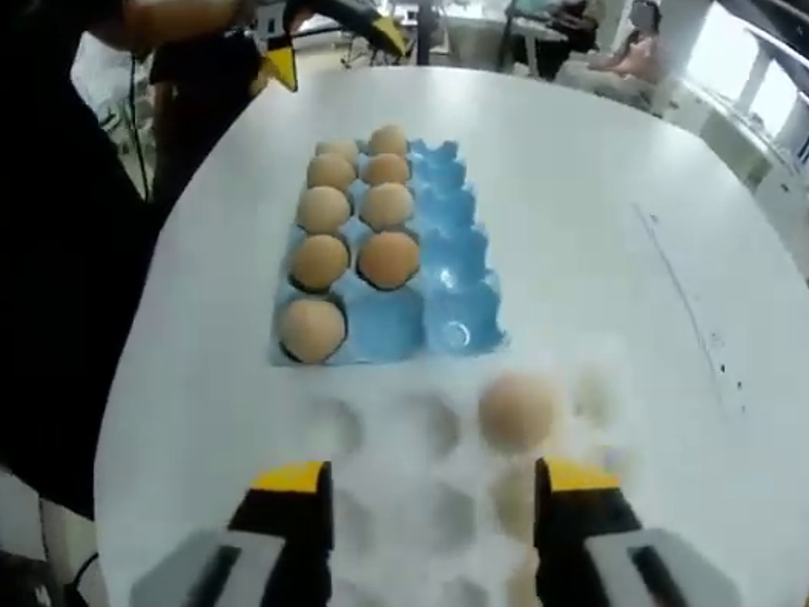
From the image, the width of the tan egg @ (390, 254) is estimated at 3.8 cm.
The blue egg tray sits 20.2 cm from the camera.
